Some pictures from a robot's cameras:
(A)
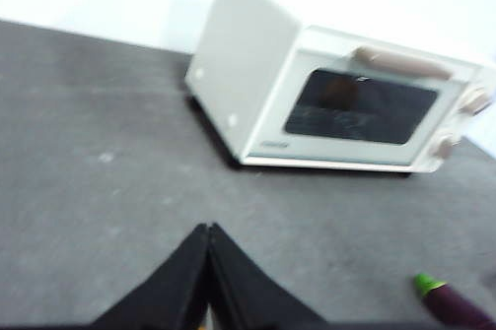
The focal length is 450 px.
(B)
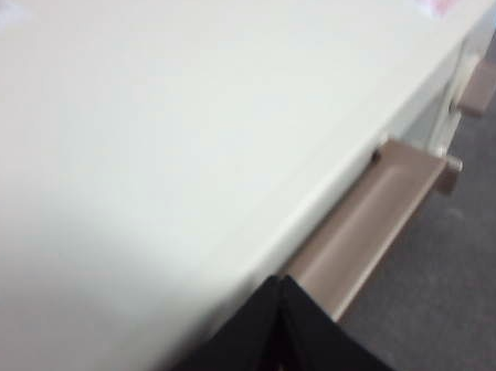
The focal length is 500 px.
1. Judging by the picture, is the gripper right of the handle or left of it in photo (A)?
Left
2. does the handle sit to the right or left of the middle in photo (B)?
Right
